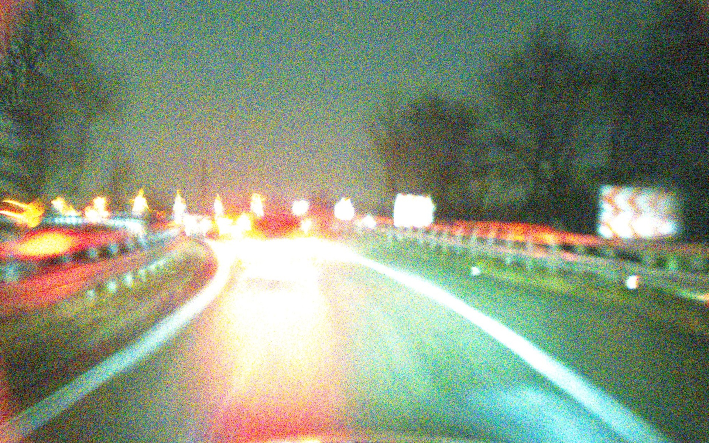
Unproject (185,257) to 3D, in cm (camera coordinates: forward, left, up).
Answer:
(2040, 598, -131)

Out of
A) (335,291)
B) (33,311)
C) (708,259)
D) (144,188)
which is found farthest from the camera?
(144,188)

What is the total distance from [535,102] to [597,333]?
20.7m

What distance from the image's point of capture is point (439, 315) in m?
9.28

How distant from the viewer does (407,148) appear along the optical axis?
2804 cm

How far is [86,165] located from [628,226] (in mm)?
25380

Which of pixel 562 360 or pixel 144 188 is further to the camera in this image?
pixel 144 188

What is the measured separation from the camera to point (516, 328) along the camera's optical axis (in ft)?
26.6

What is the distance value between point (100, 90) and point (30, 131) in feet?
14.1

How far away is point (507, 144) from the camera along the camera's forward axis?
25.9 m

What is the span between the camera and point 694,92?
42.8ft

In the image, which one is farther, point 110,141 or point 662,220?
point 110,141

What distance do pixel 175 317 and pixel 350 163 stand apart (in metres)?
26.5

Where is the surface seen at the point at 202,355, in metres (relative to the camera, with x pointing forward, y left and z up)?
(6.71, 1.78, -1.47)

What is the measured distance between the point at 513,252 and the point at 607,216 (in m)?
3.97

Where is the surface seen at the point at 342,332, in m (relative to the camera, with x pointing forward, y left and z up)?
(8.00, 0.24, -1.47)

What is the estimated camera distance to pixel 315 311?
31.8 ft

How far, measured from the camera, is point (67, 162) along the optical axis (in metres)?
28.9

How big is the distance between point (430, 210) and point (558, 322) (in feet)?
64.1

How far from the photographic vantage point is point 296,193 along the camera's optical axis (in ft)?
138

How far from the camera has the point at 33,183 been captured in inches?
1104

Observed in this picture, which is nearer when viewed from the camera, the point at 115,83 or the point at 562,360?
the point at 562,360

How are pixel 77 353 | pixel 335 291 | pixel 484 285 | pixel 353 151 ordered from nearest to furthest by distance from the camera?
pixel 77 353, pixel 335 291, pixel 484 285, pixel 353 151
